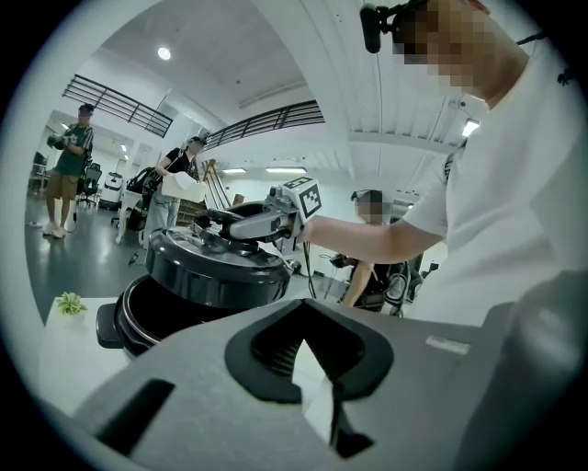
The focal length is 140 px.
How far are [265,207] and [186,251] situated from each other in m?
0.169

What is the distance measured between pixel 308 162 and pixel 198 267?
3.658 meters

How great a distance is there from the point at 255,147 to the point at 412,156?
3396mm

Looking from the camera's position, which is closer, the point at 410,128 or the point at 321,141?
the point at 410,128

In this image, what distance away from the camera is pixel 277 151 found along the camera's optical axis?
3067mm

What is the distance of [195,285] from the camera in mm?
120

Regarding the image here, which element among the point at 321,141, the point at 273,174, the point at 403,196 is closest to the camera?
the point at 321,141

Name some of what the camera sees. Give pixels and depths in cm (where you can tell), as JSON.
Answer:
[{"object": "lid", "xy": [216, 271], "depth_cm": 13.4}, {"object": "pot", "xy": [139, 317]}]

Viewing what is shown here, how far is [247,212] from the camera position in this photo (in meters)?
0.267

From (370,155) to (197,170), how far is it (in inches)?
216.33

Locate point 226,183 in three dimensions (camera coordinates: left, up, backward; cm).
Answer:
(287.9, 203.4, -513.6)

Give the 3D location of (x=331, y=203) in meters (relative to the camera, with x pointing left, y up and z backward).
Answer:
(-0.813, 0.702, -3.206)

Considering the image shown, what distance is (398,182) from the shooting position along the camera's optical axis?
274.1cm

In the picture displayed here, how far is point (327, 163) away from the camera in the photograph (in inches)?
120.43

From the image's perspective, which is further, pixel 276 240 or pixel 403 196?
pixel 403 196

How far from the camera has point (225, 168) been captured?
15.348ft

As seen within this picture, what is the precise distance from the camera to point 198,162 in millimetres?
4432

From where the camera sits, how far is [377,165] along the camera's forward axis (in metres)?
2.436
